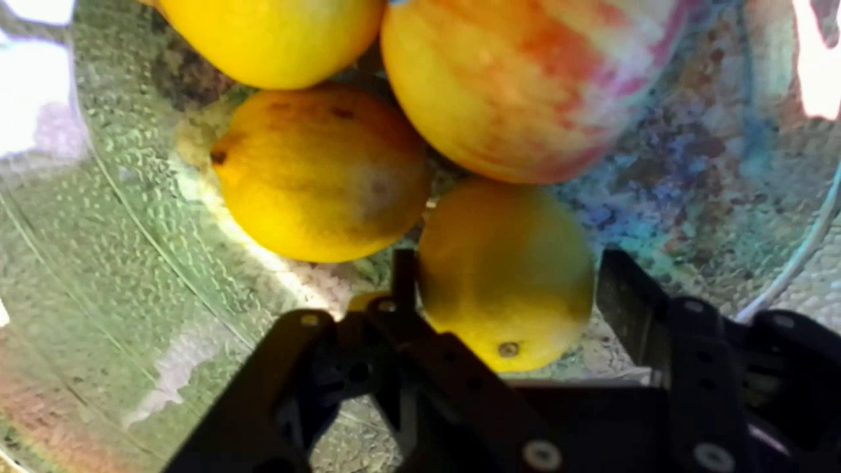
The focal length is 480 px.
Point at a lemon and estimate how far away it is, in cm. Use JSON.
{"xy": [506, 278], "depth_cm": 13.1}
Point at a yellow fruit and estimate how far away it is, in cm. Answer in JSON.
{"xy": [276, 41], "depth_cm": 11.3}
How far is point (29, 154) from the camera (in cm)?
14.6
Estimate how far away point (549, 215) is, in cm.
14.0
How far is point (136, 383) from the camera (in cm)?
16.2
